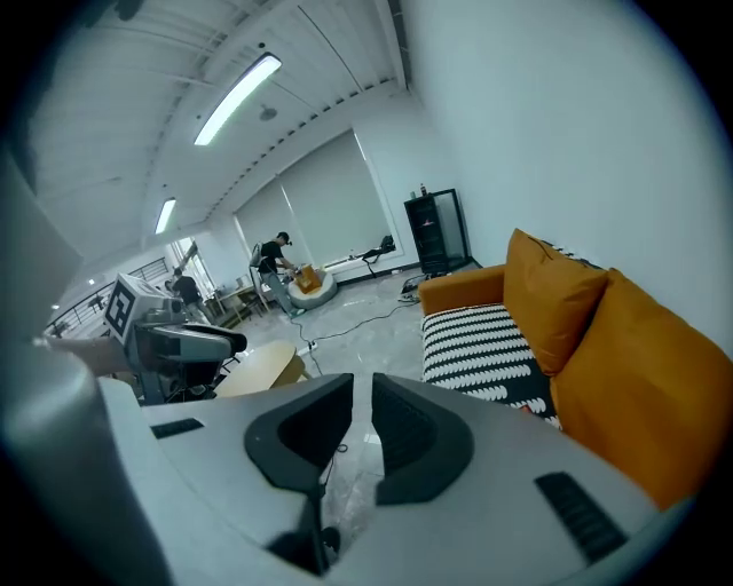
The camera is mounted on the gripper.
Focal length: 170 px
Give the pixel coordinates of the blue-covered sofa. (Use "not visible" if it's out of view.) not visible
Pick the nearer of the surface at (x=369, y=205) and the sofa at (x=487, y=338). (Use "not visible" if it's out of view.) Of the surface at (x=369, y=205) and the sofa at (x=487, y=338), the shallower in depth is the sofa at (x=487, y=338).
